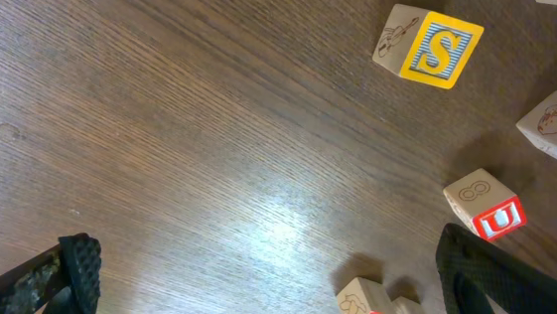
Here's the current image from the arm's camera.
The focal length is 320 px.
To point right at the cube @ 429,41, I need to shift three inches right and two inches up.
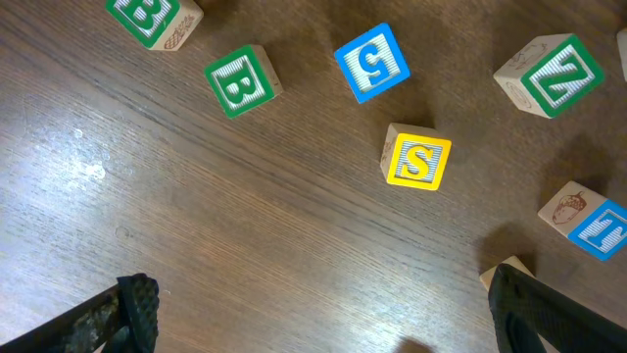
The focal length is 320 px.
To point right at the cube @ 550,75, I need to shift five inches right and two inches up.
